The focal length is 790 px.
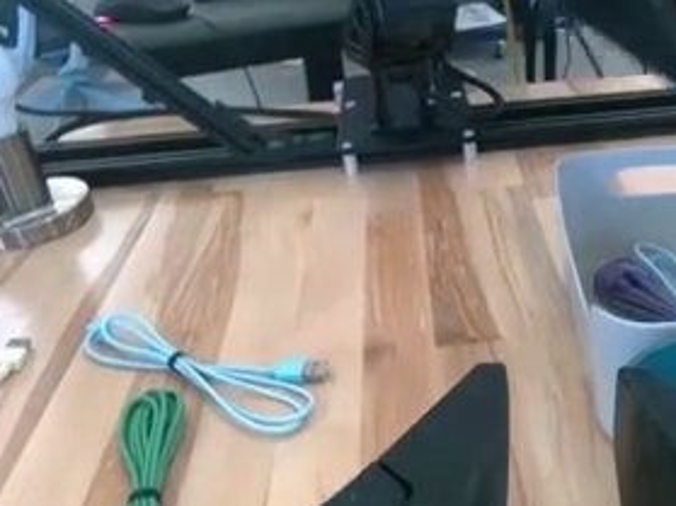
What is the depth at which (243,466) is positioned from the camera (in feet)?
1.332

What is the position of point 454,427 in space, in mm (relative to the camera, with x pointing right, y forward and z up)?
(12, 82, -18)

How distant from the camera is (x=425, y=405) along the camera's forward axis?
0.424 metres

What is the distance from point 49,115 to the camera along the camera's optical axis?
2.811ft

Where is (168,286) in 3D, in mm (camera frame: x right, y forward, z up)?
(-113, 578, -24)

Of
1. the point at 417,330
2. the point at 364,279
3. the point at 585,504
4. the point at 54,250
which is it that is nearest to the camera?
the point at 585,504

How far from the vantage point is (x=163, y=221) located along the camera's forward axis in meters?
0.671

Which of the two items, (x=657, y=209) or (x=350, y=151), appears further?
(x=350, y=151)

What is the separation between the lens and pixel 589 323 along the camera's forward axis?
0.350 metres

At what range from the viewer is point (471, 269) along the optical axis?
54.0 centimetres

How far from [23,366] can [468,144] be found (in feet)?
1.276

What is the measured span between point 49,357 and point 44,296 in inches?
3.18

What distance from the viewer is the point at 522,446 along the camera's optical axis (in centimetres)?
38.5

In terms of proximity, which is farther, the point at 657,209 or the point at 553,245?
the point at 553,245

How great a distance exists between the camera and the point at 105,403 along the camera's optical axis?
471 millimetres

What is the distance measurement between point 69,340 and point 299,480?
8.34 inches

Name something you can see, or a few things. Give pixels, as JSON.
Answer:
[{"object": "purple cable", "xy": [645, 279]}]

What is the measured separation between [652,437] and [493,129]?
0.657m
